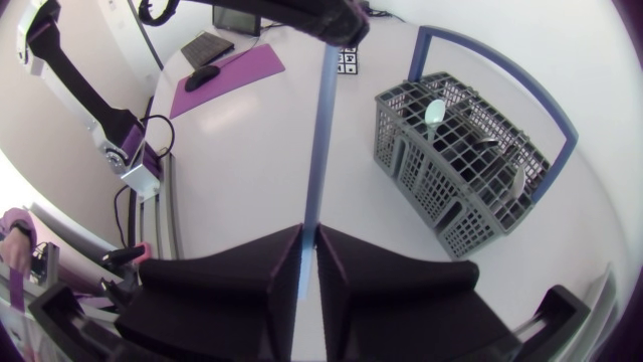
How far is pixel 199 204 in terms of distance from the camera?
1.168 ft

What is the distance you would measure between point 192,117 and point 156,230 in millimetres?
328

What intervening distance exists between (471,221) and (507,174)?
0.065m

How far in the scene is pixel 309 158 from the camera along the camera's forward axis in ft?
1.240

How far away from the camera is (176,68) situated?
0.778 metres

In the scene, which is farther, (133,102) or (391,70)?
(133,102)

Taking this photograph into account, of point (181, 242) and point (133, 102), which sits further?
point (133, 102)

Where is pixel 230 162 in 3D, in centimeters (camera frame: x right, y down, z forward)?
(-15.0, -1.3, 40.1)

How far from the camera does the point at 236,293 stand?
3.9 cm

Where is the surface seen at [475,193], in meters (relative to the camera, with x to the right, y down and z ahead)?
(0.149, 0.022, 0.169)

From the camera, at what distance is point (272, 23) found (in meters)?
0.873

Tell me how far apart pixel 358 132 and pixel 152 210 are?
386 millimetres

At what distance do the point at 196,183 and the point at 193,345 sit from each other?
405mm

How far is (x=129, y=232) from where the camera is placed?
1.231 meters

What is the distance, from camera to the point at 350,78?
504 mm

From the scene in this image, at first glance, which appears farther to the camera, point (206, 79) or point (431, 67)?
point (206, 79)

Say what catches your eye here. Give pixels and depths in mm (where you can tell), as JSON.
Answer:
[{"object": "dark red mat", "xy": [226, 74], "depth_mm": 613}, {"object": "spoon", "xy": [433, 111], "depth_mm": 219}, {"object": "basket", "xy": [462, 151], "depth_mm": 204}, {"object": "long blue-handled utensil", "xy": [324, 131]}]

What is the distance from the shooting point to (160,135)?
1.651 ft
